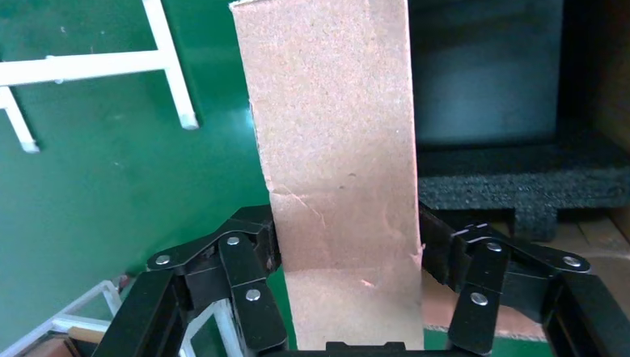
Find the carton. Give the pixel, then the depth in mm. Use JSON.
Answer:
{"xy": [338, 147], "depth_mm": 124}

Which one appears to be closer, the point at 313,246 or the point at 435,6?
the point at 313,246

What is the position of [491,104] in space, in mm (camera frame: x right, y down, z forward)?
(219, -91, 434)

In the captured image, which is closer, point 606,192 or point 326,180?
point 326,180

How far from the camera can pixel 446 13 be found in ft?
1.360

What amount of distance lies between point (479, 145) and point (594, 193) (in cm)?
14.5

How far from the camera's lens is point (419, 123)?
1.555 feet

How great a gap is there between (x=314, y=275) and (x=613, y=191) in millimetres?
343

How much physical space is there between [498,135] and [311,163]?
15.52 inches

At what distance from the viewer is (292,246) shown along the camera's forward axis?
0.139 meters

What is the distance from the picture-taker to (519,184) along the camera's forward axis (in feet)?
1.155

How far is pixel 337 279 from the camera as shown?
14.0 cm

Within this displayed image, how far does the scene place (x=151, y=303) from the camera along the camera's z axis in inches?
3.69

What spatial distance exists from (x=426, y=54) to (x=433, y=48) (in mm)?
10

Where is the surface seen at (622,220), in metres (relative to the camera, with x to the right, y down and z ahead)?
(0.328, 0.045, 0.368)

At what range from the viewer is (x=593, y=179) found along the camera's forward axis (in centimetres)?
33.1

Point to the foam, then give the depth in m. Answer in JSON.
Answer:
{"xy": [532, 176], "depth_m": 0.347}

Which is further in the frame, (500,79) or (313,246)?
(500,79)

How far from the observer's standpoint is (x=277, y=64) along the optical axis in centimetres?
11.9
